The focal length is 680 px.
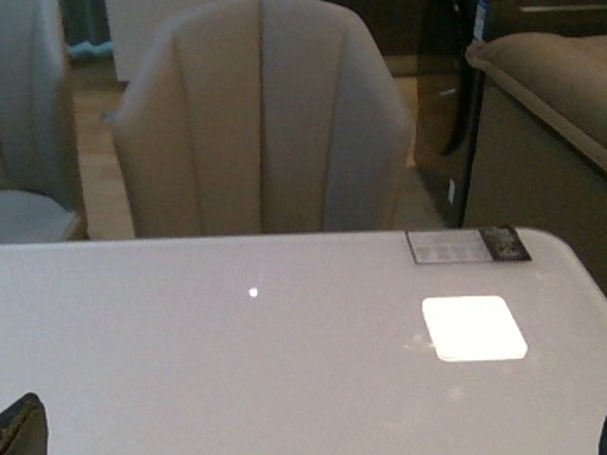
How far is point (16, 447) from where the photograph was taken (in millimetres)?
84

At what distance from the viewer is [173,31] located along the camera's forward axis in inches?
39.81

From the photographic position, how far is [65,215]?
4.800 feet

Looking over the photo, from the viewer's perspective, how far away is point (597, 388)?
625mm

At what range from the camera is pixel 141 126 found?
989 mm

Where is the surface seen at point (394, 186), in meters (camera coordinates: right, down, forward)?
(0.134, -0.059, 1.015)

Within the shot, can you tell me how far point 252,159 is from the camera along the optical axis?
3.517ft

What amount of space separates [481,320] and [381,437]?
20.8cm

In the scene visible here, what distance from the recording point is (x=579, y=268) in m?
0.805

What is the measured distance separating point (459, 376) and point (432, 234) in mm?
279

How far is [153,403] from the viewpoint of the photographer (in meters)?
0.591

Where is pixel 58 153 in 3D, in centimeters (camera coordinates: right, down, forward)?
(-50.8, -15.3, 137.9)

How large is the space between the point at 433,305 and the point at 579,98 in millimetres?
865

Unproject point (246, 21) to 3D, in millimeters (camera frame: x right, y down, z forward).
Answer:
(-88, -309, 1032)

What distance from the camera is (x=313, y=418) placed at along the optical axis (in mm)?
580
